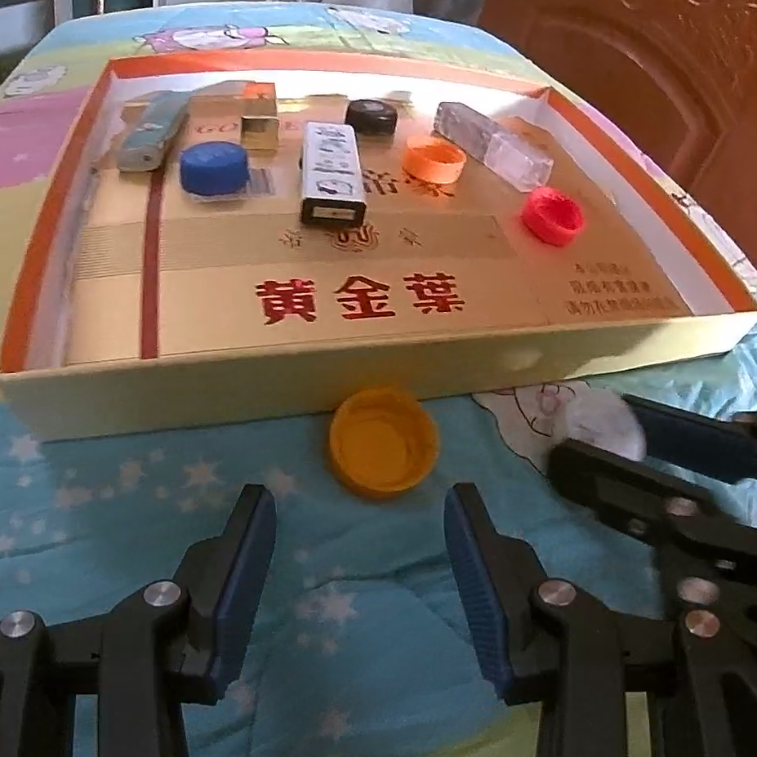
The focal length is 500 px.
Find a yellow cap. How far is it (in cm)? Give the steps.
Pixel: (384, 447)
Edge pixels: (328, 443), (438, 443)
Size in the image = 438 - 328 = 110 px
Actual size ≈ 3.1 cm
Depth = focal length × actual size / size in the image = 500 × 3.1 / 110 = 14.1 cm
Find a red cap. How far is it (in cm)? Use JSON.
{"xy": [552, 215], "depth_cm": 22.9}
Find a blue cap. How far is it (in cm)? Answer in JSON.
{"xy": [207, 166], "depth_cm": 18.6}
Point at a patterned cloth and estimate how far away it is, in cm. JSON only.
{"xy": [361, 734], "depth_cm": 9.7}
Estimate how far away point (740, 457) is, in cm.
12.4
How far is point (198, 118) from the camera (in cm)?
24.1
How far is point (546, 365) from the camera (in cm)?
16.0
